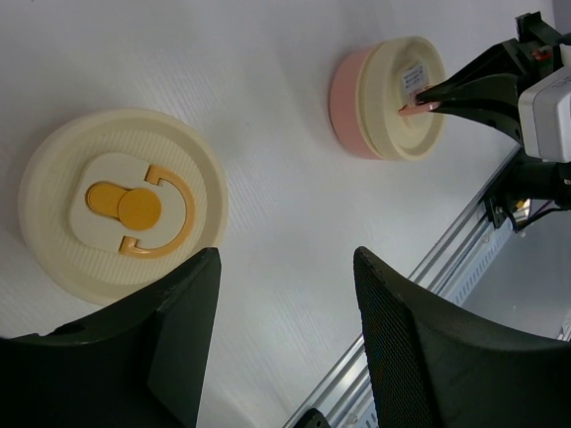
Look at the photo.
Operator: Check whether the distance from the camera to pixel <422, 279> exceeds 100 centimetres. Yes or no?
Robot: no
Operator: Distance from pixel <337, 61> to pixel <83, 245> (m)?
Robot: 0.294 metres
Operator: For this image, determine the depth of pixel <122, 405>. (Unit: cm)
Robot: 6.7 centimetres
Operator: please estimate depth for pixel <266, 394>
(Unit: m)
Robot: 0.380 metres
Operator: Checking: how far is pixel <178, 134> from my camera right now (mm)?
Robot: 229 millimetres
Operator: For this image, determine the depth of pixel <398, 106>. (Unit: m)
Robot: 0.352 metres
